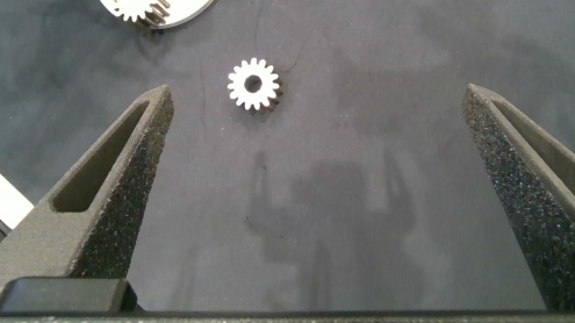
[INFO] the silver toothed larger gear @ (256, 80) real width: 4 cm
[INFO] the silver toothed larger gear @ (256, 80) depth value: 31 cm
